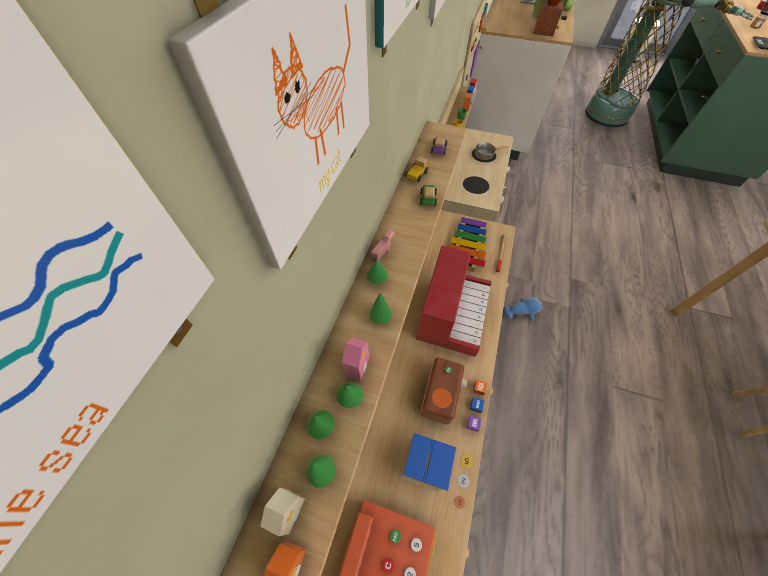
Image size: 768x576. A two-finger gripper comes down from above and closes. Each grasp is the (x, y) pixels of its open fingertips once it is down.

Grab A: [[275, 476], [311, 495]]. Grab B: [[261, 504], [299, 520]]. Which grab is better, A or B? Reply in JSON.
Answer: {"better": "B", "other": "misses"}

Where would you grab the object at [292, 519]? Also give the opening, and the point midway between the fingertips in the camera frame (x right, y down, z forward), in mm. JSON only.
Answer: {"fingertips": [[262, 501], [298, 521]], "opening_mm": 65, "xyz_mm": [-162, 349, 532]}

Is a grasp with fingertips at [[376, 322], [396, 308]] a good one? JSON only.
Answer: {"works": false, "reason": "misses"}

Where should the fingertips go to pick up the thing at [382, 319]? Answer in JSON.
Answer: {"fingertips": [[367, 304], [393, 302]]}

